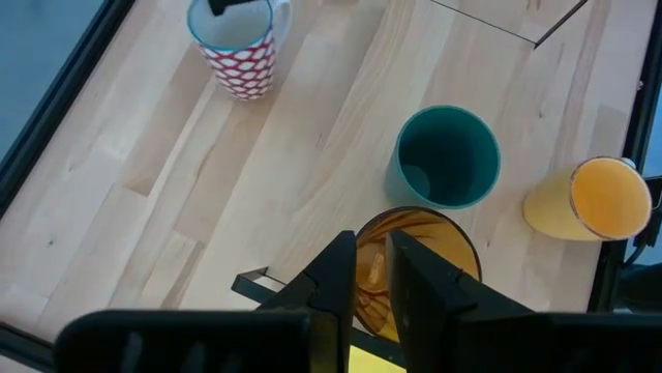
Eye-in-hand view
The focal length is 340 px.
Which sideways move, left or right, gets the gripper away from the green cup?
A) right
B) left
B) left
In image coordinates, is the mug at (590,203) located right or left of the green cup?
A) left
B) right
B) right
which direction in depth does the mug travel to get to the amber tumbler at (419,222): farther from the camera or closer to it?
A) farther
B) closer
B) closer
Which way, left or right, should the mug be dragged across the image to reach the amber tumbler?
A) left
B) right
A) left
